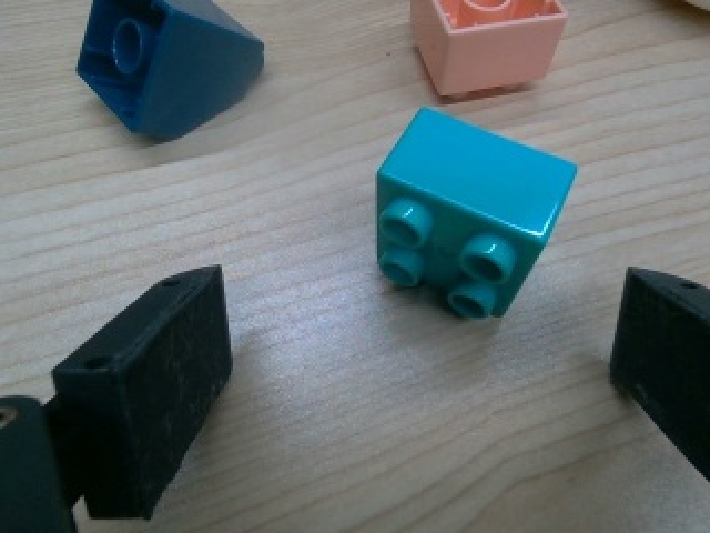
How far does the spot at (231, 451) lie from the point of view of this shot? Roughly is fine. Answer: Around 10 centimeters
Depth to the spot at (338, 260), please. Roughly is fine. Answer: Around 11 centimeters
Between the spot at (67, 156) and the spot at (580, 314), which is nearer the lens? Answer: The spot at (580, 314)
Let me know the depth of the spot at (700, 396). Roughly is fine. Answer: Around 7 centimeters
the camera and the spot at (254, 378) less than 4.1 centimeters apart? Write 1 for yes and 0 for no. Answer: 0
What's the distance to the spot at (156, 76) from the camera position? Roughly is fine. Answer: Around 12 centimeters
